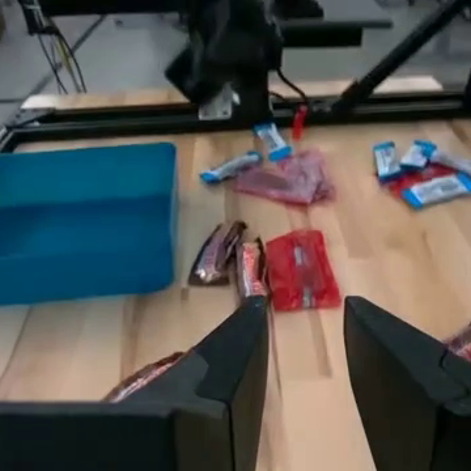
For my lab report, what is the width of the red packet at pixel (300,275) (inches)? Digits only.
2.5
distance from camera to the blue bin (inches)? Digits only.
19.5
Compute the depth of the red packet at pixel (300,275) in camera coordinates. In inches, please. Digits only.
16.4
